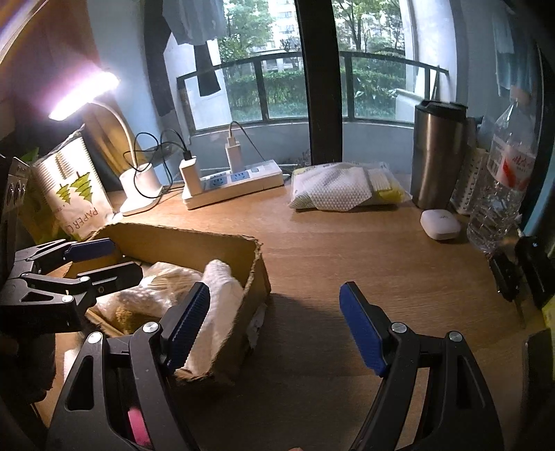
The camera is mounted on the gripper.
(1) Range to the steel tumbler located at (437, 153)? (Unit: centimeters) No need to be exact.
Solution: about 22 cm
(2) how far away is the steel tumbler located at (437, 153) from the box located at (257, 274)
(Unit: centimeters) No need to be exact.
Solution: about 29 cm
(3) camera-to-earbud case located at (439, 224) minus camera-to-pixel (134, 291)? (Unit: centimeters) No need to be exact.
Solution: about 6 cm
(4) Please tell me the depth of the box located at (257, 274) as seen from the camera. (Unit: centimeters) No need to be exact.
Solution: about 17 cm
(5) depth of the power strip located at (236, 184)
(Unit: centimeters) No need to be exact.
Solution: about 37 cm
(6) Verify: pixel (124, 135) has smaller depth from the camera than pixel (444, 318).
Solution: no
